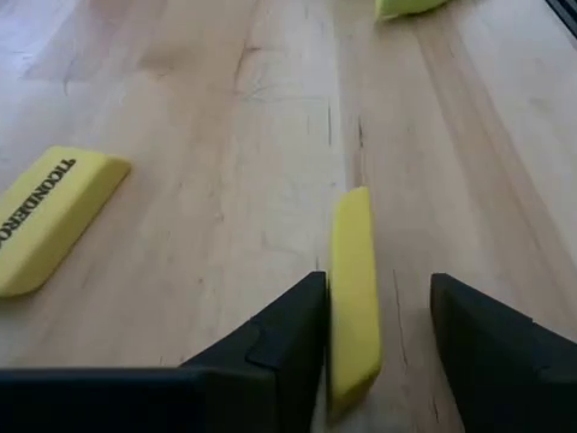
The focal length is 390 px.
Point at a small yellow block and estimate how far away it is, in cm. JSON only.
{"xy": [12, 248], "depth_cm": 10.3}
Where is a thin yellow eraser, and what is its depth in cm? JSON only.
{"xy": [355, 338], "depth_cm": 8.5}
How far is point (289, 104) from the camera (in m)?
0.166
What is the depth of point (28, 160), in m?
0.134
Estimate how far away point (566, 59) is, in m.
0.210
